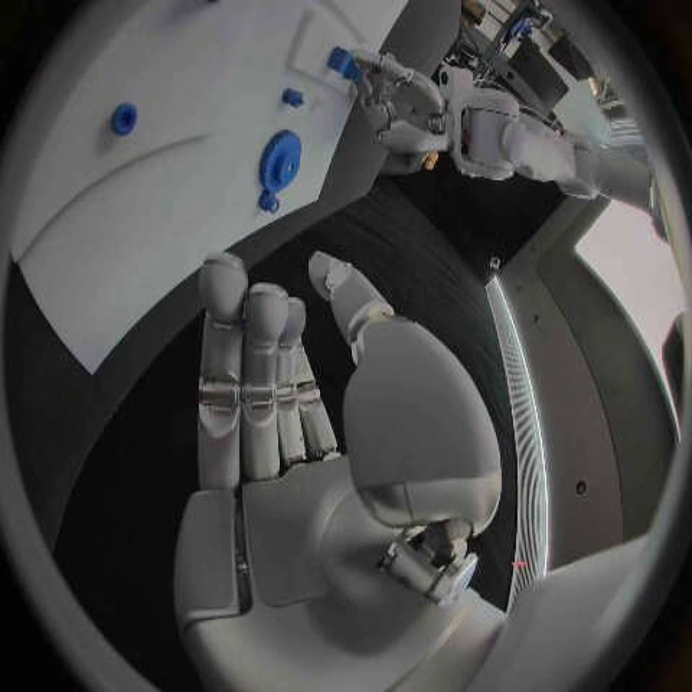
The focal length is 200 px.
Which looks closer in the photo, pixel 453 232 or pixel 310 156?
pixel 310 156

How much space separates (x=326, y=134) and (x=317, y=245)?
849mm

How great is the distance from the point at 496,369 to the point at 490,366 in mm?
124

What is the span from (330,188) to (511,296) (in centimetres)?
259.5

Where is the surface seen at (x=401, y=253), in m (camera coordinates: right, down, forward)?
(0.492, -0.592, 1.441)

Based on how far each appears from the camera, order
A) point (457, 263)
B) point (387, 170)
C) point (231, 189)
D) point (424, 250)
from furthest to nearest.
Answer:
point (457, 263), point (424, 250), point (387, 170), point (231, 189)

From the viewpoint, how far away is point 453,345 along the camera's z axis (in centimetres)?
123.3

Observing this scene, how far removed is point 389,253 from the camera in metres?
1.352

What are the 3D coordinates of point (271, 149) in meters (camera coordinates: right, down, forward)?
(-0.068, -0.156, 0.148)

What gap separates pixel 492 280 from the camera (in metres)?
2.239

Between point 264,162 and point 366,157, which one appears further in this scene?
point 366,157

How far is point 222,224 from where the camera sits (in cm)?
16.5

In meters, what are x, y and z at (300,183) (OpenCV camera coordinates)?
(-0.059, -0.195, 0.250)

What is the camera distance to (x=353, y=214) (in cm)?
137.0

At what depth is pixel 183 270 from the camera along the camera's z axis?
0.485 feet

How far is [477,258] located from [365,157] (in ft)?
8.781

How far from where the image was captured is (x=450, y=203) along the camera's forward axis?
6.688 ft

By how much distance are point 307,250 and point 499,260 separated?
267.4cm

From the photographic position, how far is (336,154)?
29.7 cm

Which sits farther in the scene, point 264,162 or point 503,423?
point 503,423

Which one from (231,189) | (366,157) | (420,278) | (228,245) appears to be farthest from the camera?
(420,278)

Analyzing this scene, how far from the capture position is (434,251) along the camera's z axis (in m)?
1.829

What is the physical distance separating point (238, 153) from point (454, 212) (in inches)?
111.16
